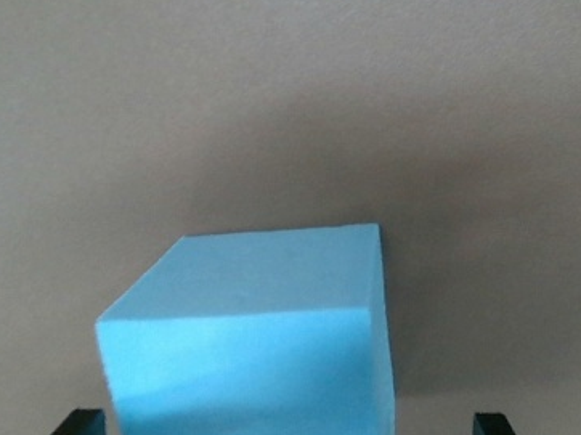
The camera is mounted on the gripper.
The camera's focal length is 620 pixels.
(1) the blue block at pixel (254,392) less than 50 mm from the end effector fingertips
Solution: Yes.
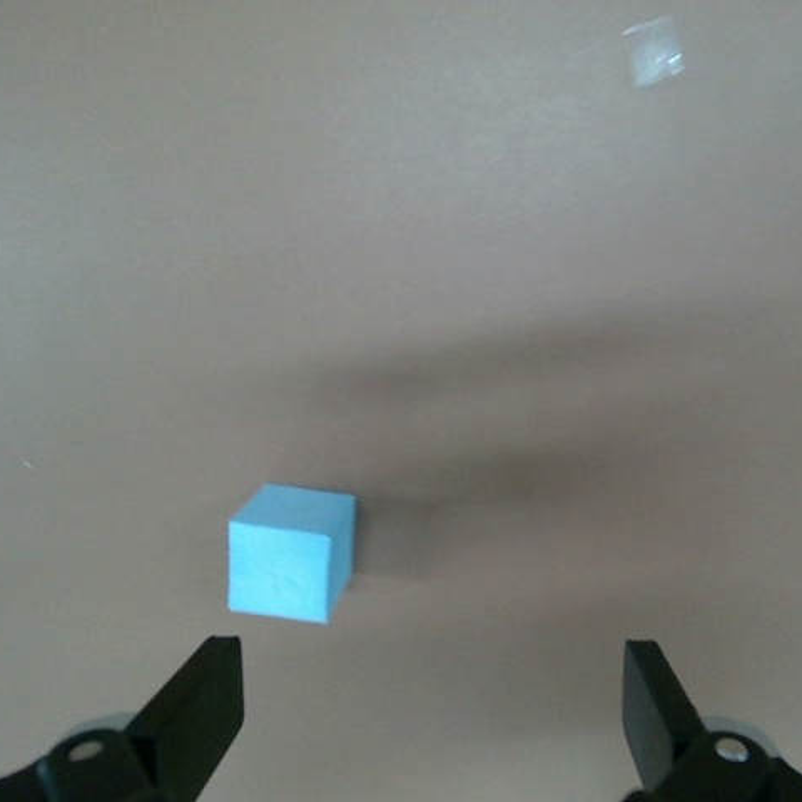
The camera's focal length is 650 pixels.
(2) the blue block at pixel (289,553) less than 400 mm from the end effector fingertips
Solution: Yes.
